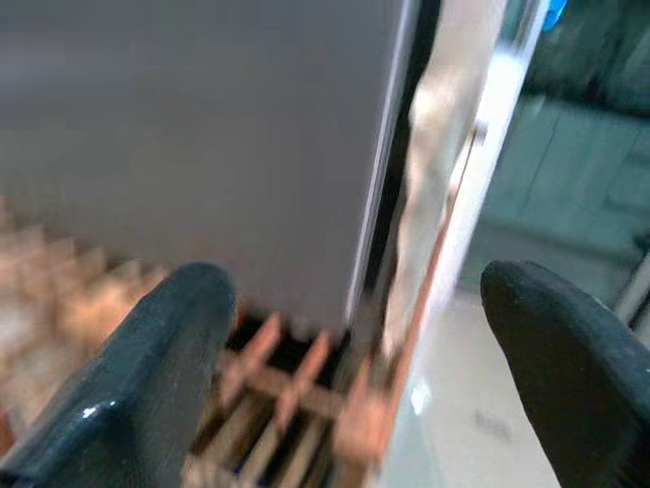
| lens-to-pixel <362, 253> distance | 11.4 inches |
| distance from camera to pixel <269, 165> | 11.2 inches |
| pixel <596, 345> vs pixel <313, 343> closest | pixel <596, 345> |
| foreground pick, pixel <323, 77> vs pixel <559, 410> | pixel <559, 410> |
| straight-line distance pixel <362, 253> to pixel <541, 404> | 8.4 inches |
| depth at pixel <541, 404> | 3.1 inches |
